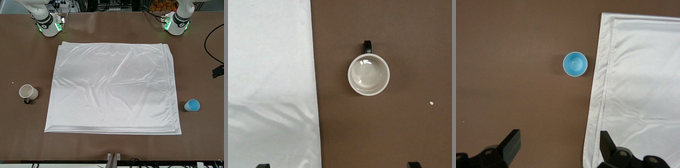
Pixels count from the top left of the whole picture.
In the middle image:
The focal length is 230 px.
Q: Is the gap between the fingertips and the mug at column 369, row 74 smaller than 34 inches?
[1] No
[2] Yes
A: 2
